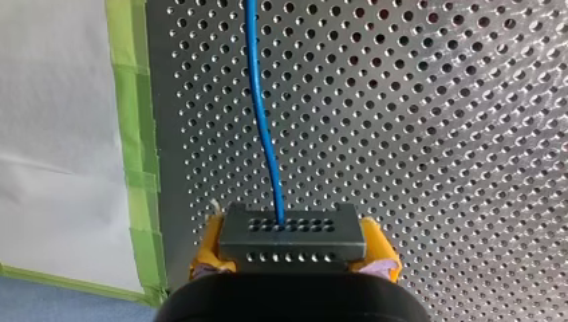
- Let me know the depth of the surface at [402, 235].
A) 21.0 cm B) 45.3 cm
- B) 45.3 cm
- In this image, which is closer: the surface at [510, 31] or the surface at [85, 74]?
A) the surface at [510, 31] B) the surface at [85, 74]
- A) the surface at [510, 31]
- whats closer to the camera the surface at [197, 66] or the surface at [476, 54]
A) the surface at [476, 54] B) the surface at [197, 66]
- A) the surface at [476, 54]
- Depth reading at the surface at [129, 19]?
A) 79.6 cm B) 114.7 cm C) 38.3 cm D) 55.2 cm
- C) 38.3 cm
- How far would I have to move to get from the surface at [402, 235] to the surface at [510, 31] in a straight line?
A) 11.5 cm B) 22.8 cm C) 5.8 cm
- B) 22.8 cm
